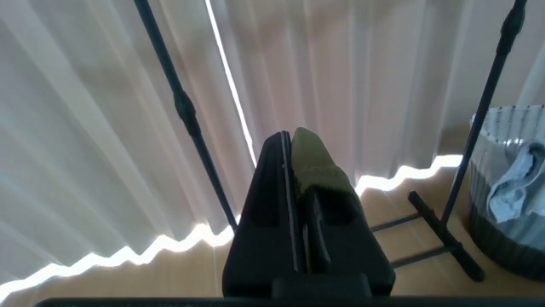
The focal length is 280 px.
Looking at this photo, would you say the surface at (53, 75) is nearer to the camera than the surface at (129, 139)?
yes
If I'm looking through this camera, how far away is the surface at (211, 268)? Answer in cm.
116.2 centimeters
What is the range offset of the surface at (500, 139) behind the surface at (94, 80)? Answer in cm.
17.5 centimeters
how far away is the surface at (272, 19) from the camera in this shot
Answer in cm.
75.3 centimeters
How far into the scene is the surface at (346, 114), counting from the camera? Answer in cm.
99.4 centimeters
